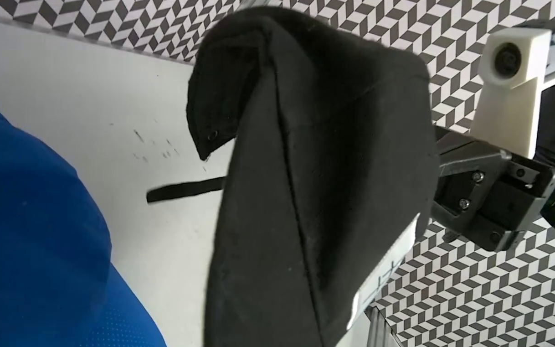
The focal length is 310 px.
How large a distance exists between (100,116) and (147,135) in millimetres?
74

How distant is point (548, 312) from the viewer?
24.45 inches

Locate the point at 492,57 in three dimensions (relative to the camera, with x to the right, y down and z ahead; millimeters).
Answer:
(150, -75, 228)

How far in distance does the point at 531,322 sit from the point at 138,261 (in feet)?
2.561

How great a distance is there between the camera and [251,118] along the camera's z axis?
3.03 inches

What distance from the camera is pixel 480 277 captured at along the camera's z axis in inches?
25.63

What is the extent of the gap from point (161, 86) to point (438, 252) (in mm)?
665

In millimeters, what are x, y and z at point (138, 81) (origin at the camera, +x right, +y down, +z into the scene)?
(-251, -151, 560)

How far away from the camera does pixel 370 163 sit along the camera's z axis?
83mm

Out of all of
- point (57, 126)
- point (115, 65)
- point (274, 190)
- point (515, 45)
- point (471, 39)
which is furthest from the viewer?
point (471, 39)

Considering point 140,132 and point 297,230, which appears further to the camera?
point 140,132

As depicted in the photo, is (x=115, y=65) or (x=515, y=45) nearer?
(x=515, y=45)

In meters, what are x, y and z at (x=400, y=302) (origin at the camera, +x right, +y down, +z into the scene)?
(0.292, 0.292, 0.716)

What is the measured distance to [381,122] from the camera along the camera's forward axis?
0.085 m

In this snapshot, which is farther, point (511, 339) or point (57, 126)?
point (511, 339)

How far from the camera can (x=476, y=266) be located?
65.0 cm

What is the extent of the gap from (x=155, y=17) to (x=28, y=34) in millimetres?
208

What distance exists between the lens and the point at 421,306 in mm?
703

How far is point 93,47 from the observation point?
52.0cm

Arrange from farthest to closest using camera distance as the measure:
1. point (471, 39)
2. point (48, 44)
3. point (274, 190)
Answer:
point (471, 39)
point (48, 44)
point (274, 190)

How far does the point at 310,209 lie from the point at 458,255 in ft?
2.323

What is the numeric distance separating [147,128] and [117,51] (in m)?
0.167

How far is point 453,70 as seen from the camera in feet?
2.098
